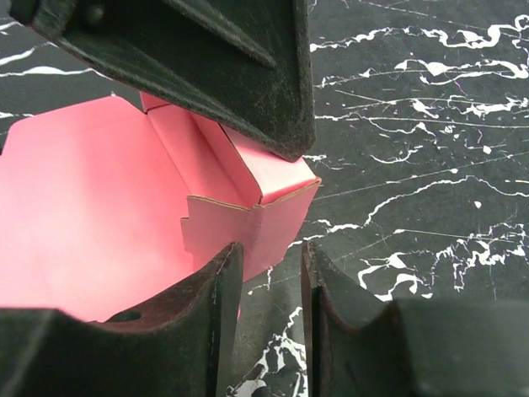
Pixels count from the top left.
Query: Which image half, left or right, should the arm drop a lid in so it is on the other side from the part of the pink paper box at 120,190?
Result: right
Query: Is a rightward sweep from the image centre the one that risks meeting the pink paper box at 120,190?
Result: no
